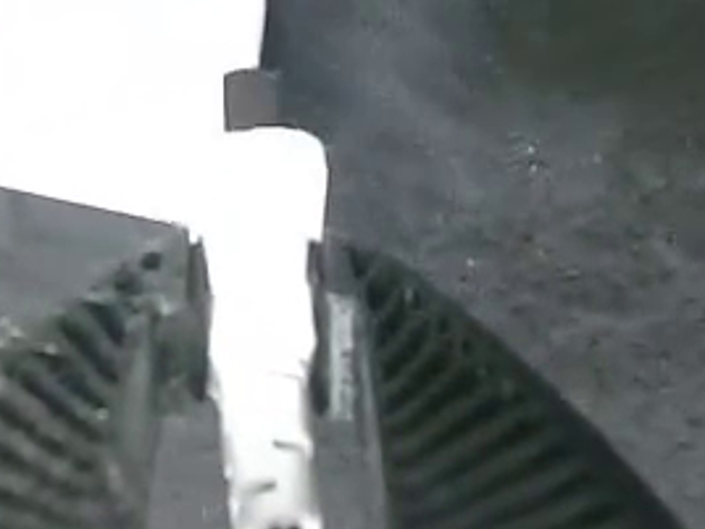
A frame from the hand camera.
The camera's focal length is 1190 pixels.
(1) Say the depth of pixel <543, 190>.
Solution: 17.0 centimetres.
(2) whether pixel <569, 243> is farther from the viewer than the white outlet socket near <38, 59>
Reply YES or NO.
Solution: YES.
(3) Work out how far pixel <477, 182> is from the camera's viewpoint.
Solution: 17.0 centimetres.
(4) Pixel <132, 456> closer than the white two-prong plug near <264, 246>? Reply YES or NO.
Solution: YES.
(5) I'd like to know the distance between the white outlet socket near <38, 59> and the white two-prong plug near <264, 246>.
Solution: 4.0 centimetres.
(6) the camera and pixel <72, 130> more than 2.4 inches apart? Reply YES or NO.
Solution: YES.
